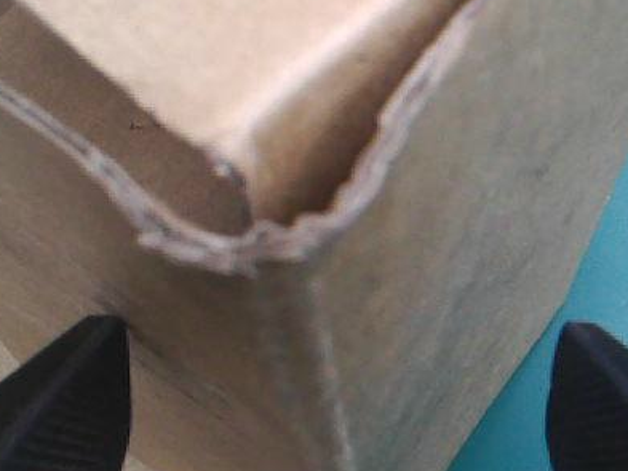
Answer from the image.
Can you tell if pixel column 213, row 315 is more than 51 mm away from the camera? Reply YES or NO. YES
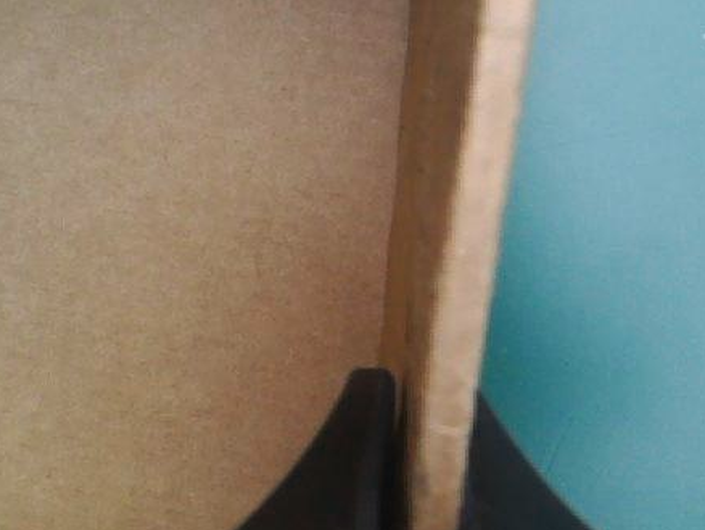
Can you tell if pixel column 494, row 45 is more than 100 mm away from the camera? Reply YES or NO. NO
